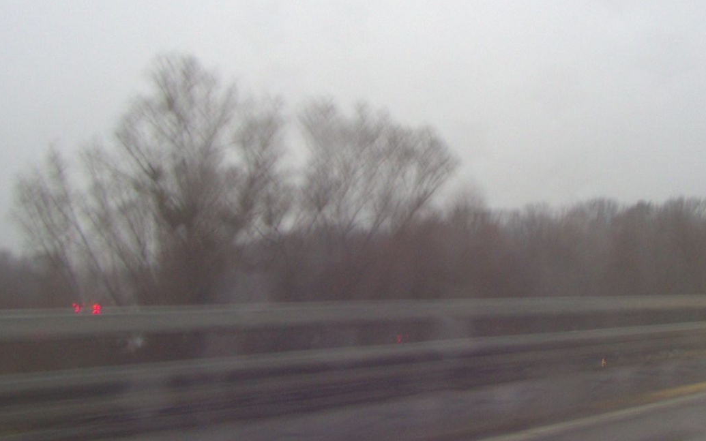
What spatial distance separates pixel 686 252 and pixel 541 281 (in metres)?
9.54

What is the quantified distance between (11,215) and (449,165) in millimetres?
36640

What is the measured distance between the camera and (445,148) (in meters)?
39.9

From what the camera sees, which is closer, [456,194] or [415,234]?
[415,234]

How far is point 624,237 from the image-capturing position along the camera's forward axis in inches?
1157

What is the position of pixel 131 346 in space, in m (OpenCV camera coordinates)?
(-1.72, 0.95, 5.28)

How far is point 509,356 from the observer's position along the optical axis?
737 cm

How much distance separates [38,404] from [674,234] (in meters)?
34.4

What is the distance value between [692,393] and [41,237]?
54989mm

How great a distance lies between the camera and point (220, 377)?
1244 inches

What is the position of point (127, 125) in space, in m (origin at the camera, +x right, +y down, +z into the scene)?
(-13.88, -5.62, 42.68)

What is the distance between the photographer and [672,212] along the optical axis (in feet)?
99.9

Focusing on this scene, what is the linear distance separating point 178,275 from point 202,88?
151ft

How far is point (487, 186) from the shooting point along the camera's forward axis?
3657 cm

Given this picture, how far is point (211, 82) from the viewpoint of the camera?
7.03 ft

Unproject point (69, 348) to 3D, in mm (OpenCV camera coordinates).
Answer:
(-2017, 883, 4840)

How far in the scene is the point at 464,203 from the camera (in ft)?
107

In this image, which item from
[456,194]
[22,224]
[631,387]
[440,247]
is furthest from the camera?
[22,224]

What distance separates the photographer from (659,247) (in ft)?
107

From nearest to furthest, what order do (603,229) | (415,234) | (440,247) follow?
1. (440,247)
2. (415,234)
3. (603,229)

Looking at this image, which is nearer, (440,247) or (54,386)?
(440,247)

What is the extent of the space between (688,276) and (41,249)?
48.3 m

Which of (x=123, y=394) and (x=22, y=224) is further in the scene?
(x=22, y=224)
